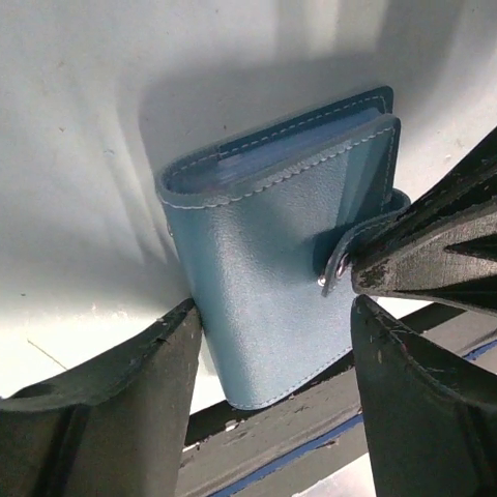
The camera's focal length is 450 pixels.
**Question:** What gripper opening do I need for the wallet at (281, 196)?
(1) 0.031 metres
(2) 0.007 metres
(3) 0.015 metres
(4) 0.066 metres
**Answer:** (4) 0.066 metres

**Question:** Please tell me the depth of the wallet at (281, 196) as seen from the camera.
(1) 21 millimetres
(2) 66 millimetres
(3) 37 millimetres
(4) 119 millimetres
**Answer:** (4) 119 millimetres

